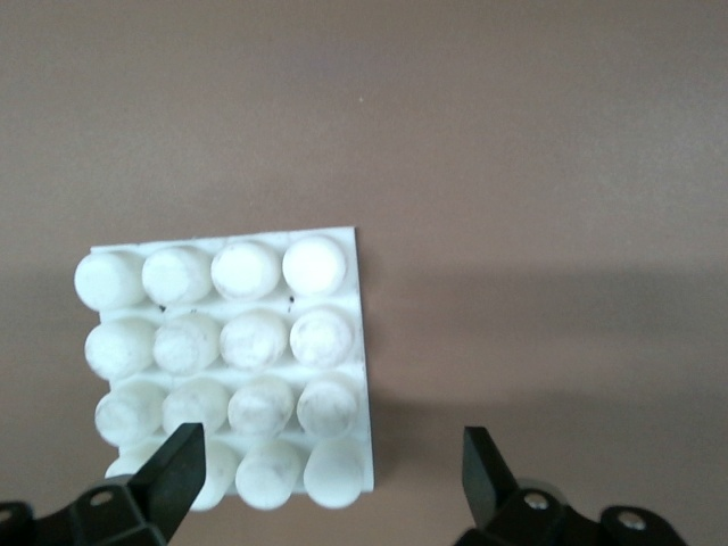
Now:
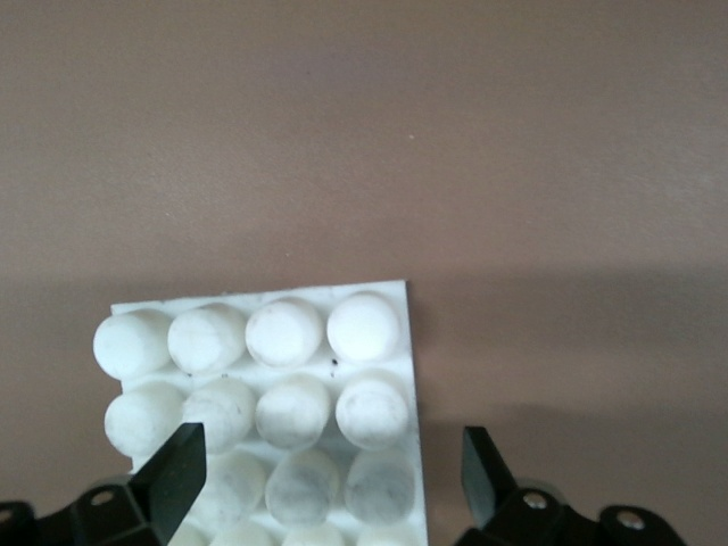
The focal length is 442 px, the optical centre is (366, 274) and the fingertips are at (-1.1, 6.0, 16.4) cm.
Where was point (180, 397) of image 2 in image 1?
[153, 328]
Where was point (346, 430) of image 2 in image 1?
[298, 353]
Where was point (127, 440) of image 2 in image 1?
[106, 364]
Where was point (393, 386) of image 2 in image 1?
[340, 316]
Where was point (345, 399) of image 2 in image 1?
[298, 326]
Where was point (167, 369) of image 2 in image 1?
[142, 305]
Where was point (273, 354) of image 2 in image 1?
[235, 285]
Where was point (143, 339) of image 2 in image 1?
[120, 274]
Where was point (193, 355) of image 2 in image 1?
[165, 286]
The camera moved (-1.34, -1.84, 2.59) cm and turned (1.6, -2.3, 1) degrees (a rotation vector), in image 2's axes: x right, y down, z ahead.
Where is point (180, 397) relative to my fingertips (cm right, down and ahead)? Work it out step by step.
Same point in image 1: (153, 328)
Lens distortion: small
Without the rotation = (153, 328) rotated by (-1.6, 2.3, -1) degrees = (175, 343)
Disparity in y = 343 − 397 = -54 px
Pixels from centre = 343 − 274 = 69 px
Depth = (focal length × move down − pixels from centre × move ahead) / disparity = (442 × (-1.84) − 69 × 2.59) / (-54) = (-813.28 − 178.71) / (-54) = -991.99 / (-54) = 18.4 cm
Right of the camera = (x − centre x) × depth / focal length = (180 − 366) × 18.4 / 442 = -7.7 cm
Down from the camera = (y − centre y) × depth / focal length = (397 − 274) × 18.4 / 442 = 5.1 cm
Offset = (right, down, depth) − fingertips = (-7.7, 5.1, 18.4) − (-1.1, 6.0, 16.4) = (-6.6, -0.9, 2.0) cm
Is that point where the fingertips would close? no
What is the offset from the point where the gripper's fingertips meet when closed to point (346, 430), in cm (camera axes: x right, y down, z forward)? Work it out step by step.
Same point in image 1: (298, 353)
Lens distortion: small
Without the rotation = (298, 353) rotated by (-1.6, 2.3, -1) degrees = (317, 366)
Disparity in y = 366 − 430 = -64 px
Pixels from centre = 366 − 274 = 92 px
Depth = (focal length × move down − pixels from centre × move ahead) / disparity = (442 × (-1.84) − 92 × 2.59) / (-64) = (-813.28 − 238.28) / (-64) = -1051.56 / (-64) = 16.4 cm
Right of the camera = (x − centre x) × depth / focal length = (346 − 366) × 16.4 / 442 = -0.7 cm
Down from the camera = (y − centre y) × depth / focal length = (430 − 274) × 16.4 / 442 = 5.8 cm
Offset = (right, down, depth) − fingertips = (-0.7, 5.8, 16.4) − (-1.1, 6.0, 16.4) = (0.4, -0.2, 0.0) cm
Is that point where the fingertips would close? yes
